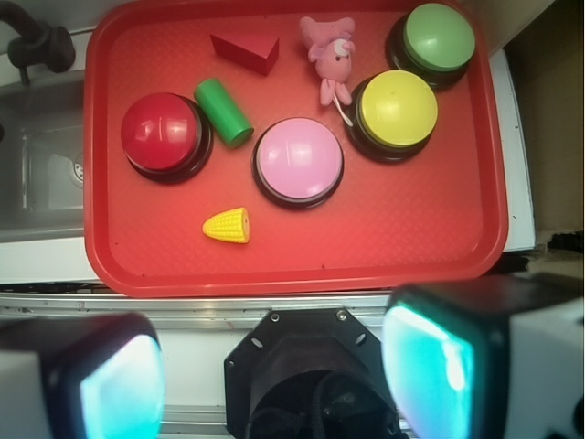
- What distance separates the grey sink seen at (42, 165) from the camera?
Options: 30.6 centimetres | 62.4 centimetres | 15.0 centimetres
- 30.6 centimetres
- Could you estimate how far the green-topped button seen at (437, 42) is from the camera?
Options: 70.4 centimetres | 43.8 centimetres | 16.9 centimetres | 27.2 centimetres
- 27.2 centimetres
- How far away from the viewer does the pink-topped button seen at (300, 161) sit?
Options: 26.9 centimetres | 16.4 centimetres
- 26.9 centimetres
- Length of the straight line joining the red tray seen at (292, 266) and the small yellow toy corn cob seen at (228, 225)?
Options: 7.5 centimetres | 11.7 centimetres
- 7.5 centimetres
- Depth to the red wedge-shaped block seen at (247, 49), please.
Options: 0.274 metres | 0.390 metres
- 0.274 metres
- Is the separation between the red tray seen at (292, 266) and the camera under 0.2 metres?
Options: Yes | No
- No
